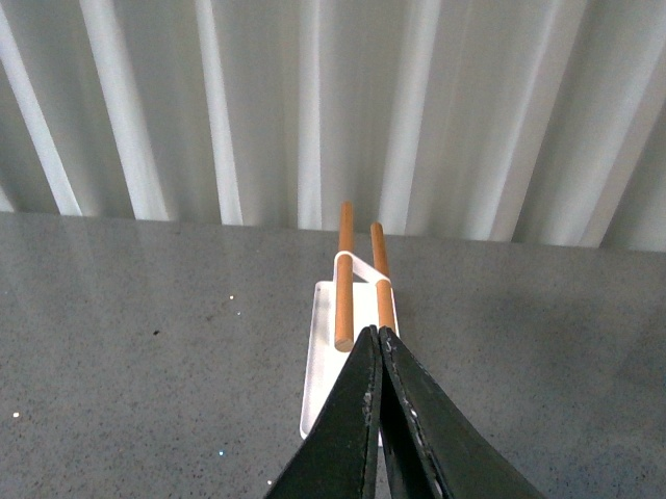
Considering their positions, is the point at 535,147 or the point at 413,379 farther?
the point at 535,147

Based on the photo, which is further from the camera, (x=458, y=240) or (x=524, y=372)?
(x=458, y=240)

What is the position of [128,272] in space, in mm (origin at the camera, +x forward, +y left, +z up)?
(620, 306, -25)

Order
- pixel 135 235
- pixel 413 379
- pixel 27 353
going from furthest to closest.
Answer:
pixel 135 235, pixel 27 353, pixel 413 379

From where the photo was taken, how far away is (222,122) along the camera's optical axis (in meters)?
0.64

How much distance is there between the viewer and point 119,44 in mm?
587

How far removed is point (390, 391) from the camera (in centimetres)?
7.9

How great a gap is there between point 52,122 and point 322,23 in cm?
45.9

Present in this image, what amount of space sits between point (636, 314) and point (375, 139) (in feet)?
1.52

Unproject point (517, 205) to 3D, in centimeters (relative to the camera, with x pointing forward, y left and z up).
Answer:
(70.4, -31.5, 8.7)

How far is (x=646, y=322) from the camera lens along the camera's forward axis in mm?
571

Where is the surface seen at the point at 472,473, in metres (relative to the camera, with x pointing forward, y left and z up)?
(0.058, -0.020, -0.031)

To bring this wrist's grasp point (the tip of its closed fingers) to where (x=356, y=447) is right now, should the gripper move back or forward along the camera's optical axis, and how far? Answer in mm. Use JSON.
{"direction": "back", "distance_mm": 40}

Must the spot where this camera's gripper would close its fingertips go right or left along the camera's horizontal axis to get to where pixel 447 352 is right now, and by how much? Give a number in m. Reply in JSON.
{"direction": "right", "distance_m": 0.131}

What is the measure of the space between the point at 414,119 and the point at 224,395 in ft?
1.54

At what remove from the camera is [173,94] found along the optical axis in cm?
66.1

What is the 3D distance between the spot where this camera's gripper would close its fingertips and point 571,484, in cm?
38.0

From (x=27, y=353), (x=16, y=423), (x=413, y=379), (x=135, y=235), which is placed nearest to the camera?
(x=413, y=379)

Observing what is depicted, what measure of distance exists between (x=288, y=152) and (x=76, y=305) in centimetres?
39.1

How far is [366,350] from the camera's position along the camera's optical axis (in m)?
0.09

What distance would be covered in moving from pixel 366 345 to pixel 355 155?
625mm

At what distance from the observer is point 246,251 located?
2.247 ft

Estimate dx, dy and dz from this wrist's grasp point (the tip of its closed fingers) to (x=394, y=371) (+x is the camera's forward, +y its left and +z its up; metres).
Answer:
(-0.021, -0.003, -0.001)

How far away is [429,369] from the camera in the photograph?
1.567 feet

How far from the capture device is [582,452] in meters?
0.39

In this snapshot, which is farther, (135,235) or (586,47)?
(135,235)

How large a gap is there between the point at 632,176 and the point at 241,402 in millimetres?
703
